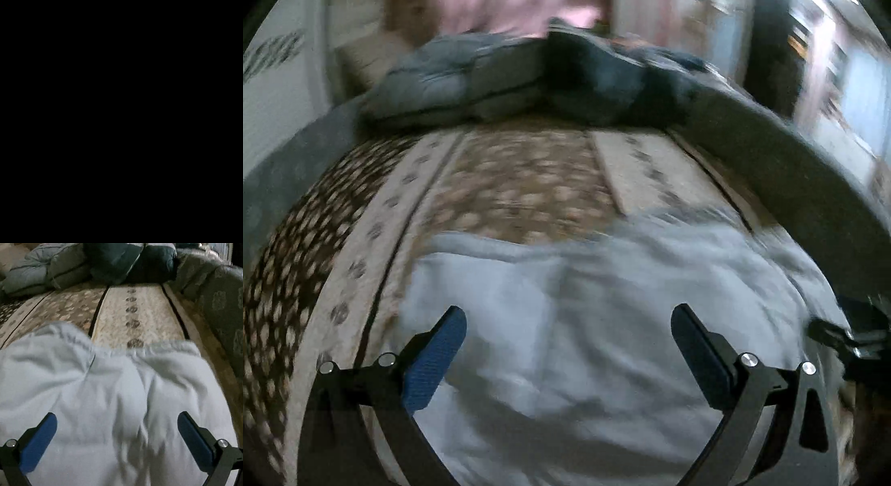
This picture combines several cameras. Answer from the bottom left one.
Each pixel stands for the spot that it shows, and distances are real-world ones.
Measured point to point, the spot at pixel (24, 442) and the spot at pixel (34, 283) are 1.144 metres apart.
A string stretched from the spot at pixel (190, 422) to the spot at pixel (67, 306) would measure 0.677 metres.
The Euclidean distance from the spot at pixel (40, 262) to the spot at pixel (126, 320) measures 0.990 metres.
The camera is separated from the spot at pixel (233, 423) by 0.210 metres.
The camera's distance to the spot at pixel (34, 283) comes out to 0.806 metres.
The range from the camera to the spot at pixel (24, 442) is 0.064 metres.
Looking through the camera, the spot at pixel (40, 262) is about 0.811 metres away.
